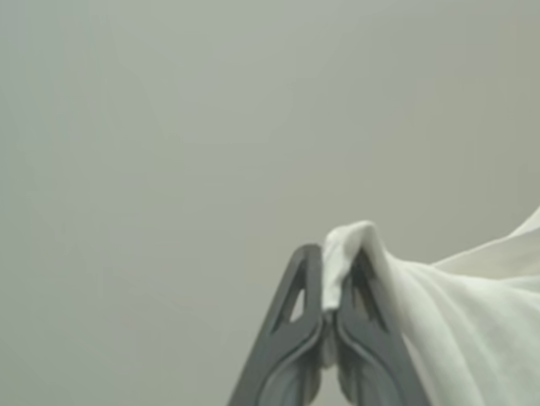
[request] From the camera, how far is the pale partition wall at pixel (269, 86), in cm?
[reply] 61cm
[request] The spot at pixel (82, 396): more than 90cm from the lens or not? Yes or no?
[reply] no
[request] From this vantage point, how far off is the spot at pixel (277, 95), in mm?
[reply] 606mm
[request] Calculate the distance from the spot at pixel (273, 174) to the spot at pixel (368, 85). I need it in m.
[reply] 0.17m
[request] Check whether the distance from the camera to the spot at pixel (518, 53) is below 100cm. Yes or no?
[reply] yes
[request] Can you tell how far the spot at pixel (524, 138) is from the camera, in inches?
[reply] 24in
